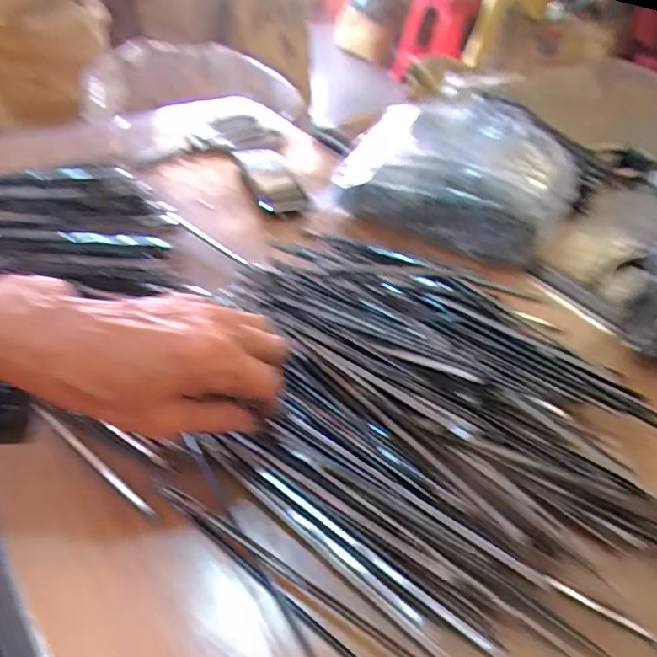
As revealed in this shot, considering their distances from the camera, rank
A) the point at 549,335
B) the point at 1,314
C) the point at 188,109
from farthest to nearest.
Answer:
the point at 188,109, the point at 549,335, the point at 1,314

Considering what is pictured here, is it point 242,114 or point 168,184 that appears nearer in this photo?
point 168,184

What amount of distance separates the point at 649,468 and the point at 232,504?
270 mm

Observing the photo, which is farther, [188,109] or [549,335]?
[188,109]

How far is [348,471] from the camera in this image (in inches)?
11.82

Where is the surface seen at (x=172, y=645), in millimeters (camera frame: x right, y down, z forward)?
(-75, 152, 241)

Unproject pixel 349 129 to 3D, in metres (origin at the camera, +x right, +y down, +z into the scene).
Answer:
(0.027, -0.264, 0.668)

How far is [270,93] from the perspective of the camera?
2.706 feet

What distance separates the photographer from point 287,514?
28.5 cm

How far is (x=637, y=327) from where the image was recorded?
1.378ft

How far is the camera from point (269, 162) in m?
0.59

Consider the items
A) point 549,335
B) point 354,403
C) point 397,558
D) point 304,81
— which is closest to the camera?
point 397,558

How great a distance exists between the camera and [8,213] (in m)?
0.44

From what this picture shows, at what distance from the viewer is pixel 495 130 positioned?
0.57 m

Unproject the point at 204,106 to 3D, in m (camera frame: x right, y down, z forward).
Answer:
(-0.166, -0.296, 0.672)

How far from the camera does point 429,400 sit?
31.6 cm

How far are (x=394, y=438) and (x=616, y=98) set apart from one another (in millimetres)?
1034

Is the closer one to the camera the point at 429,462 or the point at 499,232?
the point at 429,462

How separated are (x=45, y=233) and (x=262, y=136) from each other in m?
0.33

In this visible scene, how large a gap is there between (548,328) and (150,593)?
14.43 inches

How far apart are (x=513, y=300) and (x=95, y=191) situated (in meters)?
0.41

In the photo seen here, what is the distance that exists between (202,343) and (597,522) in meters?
0.25

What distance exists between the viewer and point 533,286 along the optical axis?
0.48 metres
